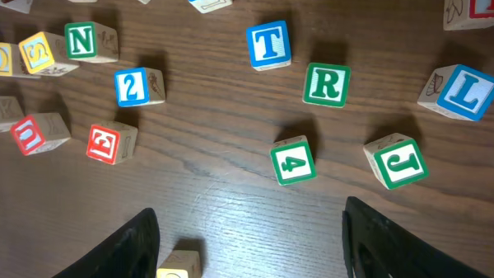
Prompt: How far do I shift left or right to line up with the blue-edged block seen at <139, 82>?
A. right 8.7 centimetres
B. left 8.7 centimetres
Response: B. left 8.7 centimetres

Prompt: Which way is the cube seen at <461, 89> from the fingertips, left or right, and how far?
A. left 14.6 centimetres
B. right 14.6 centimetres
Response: B. right 14.6 centimetres

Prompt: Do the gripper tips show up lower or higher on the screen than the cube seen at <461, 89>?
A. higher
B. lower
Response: B. lower

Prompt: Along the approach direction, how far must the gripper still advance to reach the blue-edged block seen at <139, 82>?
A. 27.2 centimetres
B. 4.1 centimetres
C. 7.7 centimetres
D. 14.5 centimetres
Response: D. 14.5 centimetres

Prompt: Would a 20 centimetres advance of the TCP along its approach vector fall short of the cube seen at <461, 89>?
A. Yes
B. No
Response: B. No

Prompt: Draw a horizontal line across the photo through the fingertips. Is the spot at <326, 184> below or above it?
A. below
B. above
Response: B. above

